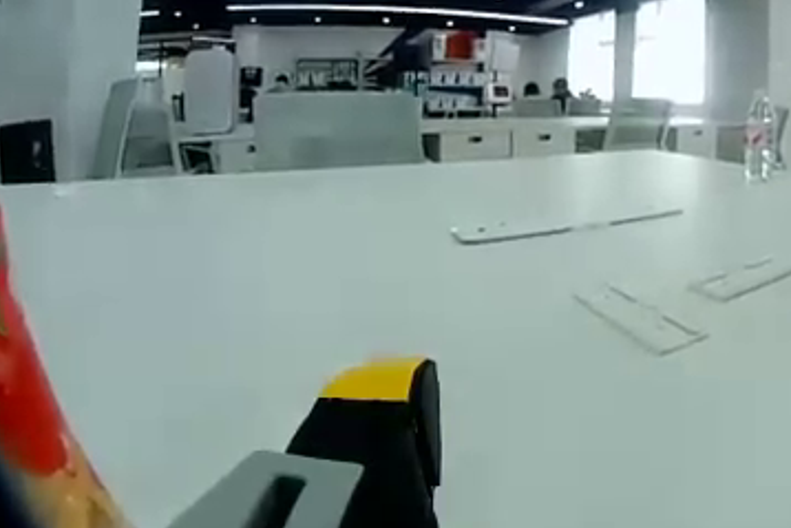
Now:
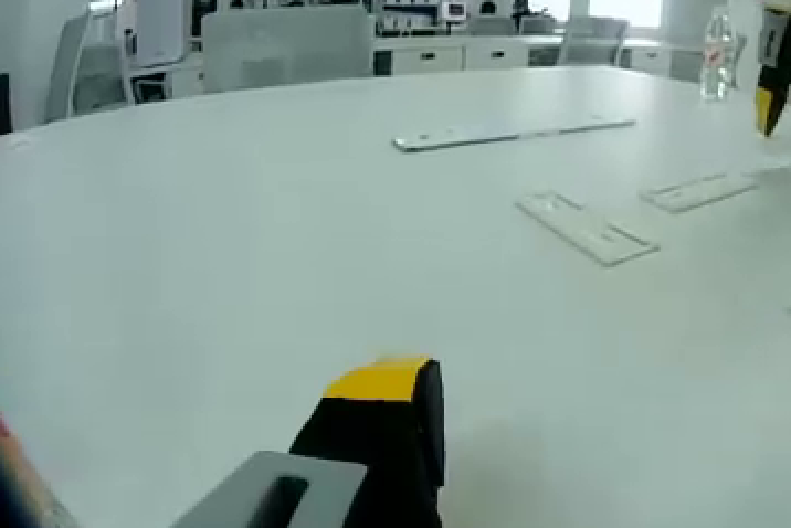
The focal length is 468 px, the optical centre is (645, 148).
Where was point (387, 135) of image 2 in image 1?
[445, 227]
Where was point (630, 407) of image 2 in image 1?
[682, 479]
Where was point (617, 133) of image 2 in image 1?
[666, 223]
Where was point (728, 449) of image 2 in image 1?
[767, 512]
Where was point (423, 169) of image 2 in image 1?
[482, 262]
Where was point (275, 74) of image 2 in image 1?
[326, 155]
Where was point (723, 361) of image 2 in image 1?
[766, 437]
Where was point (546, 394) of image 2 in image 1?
[607, 469]
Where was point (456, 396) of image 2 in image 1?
[526, 471]
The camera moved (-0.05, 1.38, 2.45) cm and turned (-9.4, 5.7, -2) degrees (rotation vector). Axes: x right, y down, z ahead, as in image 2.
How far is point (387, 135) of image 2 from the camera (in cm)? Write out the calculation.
Same point in image 1: (445, 227)
Lens distortion: too large to triangulate
Depth by eye ≈ 44.4 cm
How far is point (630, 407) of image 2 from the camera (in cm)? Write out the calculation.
Same point in image 1: (682, 479)
Lens distortion: too large to triangulate
Depth by eye ≈ 14.8 cm
